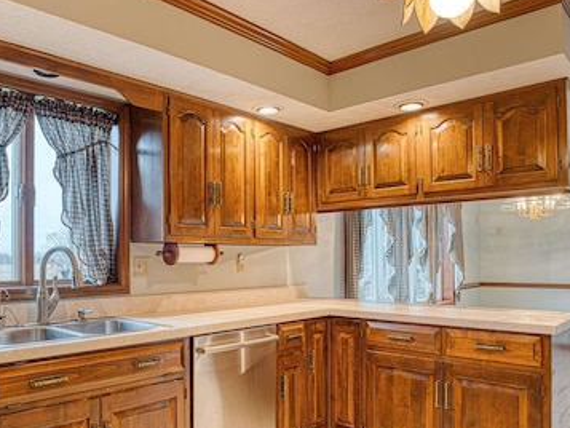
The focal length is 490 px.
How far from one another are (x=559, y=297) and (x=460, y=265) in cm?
162

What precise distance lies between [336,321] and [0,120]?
2284 mm

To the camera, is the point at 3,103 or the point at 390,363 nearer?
the point at 3,103

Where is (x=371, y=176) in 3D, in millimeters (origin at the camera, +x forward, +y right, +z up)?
(3526, 558, 243)

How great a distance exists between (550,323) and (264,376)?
144 centimetres

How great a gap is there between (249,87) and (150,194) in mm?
809

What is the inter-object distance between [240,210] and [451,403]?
1627 millimetres

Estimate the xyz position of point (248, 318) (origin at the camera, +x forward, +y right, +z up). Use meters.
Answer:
(2.68, -0.21, -0.58)

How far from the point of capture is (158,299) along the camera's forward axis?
288cm

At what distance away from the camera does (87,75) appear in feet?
7.71

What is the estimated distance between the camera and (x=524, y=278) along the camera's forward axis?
280 inches

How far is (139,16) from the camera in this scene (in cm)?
216

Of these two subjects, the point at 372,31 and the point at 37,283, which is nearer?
the point at 37,283

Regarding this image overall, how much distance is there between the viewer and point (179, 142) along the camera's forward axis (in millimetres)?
2780

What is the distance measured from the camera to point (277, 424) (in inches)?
109

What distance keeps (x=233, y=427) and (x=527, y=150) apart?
2186 mm

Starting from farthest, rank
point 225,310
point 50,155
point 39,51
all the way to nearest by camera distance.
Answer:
1. point 225,310
2. point 50,155
3. point 39,51

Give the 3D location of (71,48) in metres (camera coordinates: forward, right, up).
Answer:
(2.13, -0.96, 0.74)

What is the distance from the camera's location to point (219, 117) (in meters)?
3.05

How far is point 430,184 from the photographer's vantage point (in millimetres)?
3281

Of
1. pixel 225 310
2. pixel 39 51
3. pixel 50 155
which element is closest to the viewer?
pixel 39 51

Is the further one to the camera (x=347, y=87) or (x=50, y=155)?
(x=347, y=87)

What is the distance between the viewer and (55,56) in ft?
7.18
